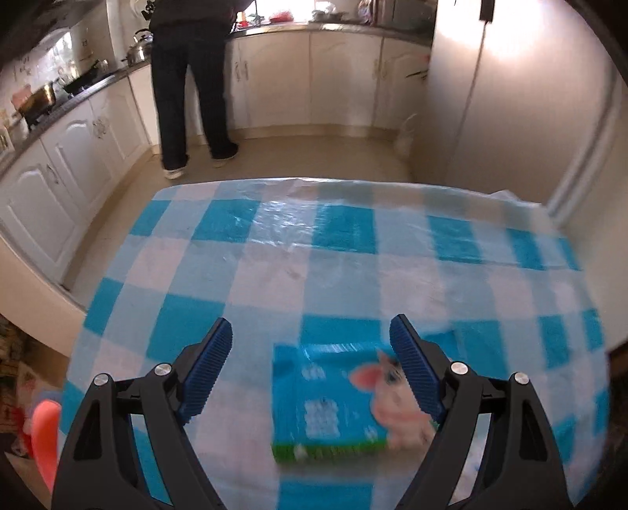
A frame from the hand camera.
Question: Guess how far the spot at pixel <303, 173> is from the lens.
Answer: About 47.7in.

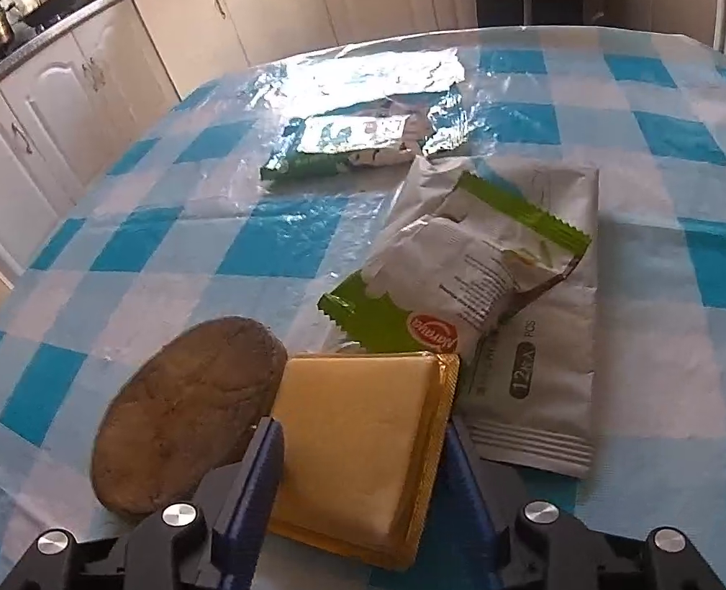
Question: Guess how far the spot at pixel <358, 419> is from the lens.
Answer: About 4.4in.

